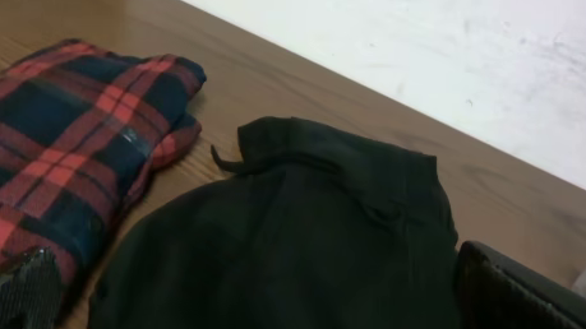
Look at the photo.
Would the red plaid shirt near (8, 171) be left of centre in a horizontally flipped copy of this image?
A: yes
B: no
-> B
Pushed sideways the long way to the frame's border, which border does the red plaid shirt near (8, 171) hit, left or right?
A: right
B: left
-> A
